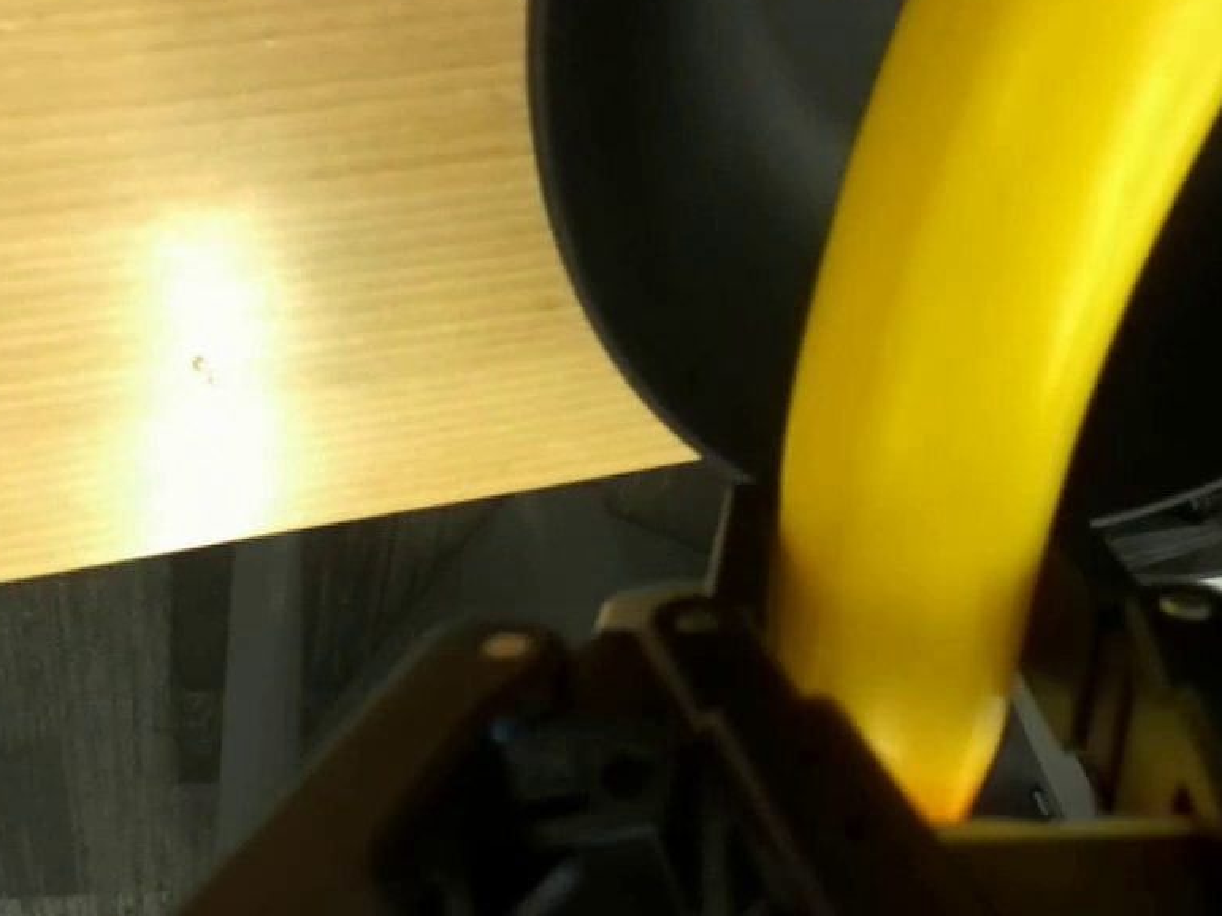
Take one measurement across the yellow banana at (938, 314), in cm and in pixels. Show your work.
Physical size: about 3.3 cm
Endpoints: (821, 267), (1098, 378)
Apparent size = sqrt((1098 - 821)^2 + (378 - 267)^2) = 298 px
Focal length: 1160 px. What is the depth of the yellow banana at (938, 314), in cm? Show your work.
Distance from the camera = focal length * physical size / apparent size = 1160 * 3.3 / 298 = 12.8 cm
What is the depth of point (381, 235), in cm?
22.2
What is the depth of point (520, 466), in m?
0.270
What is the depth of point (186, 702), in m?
1.232
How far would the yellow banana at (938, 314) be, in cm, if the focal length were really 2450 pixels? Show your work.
Distance from the camera = focal length * physical size / apparent size = 2450 * 3.3 / 298 = 27.1 cm
